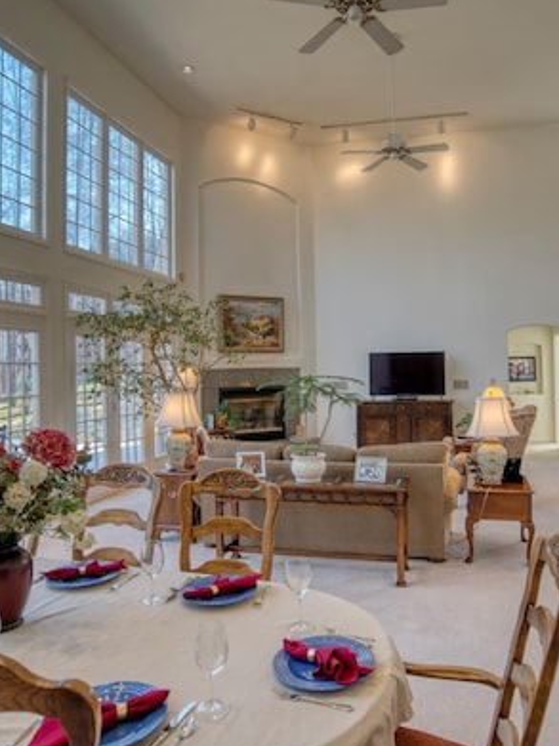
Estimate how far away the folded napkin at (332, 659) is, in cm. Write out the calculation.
Edge pixels: (289, 658), (372, 668)
Physical span ≈ 18.6 cm
Apparent span = √((372 − 289)² + (668 − 658)²) = 84 px
Focal length ≈ 570 px
Distance from the camera = focal length × physical span / apparent span = 570 × 18.6 / 84 = 126.2 cm
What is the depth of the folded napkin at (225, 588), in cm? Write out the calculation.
Edge pixels: (181, 593), (259, 577)
Physical span ≈ 24.8 cm
Apparent span = √((259 − 181)² + (593 − 577)²) = 80 px
Distance from the camera = focal length × physical span / apparent span = 570 × 24.8 / 80 = 176.7 cm
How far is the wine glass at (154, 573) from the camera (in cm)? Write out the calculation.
Edge pixels: (154, 540), (153, 605)
Physical span ≈ 20.4 cm
Apparent span = √((154 − 153)² + (605 − 540)²) = 65 px
Distance from the camera = focal length × physical span / apparent span = 570 × 20.4 / 65 = 178.9 cm
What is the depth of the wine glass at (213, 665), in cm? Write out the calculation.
Edge pixels: (211, 620), (211, 721)
Physical span ≈ 20.6 cm
Apparent span = 721 − 620 = 101 px
Distance from the camera = focal length × physical span / apparent span = 570 × 20.6 / 101 = 116.3 cm
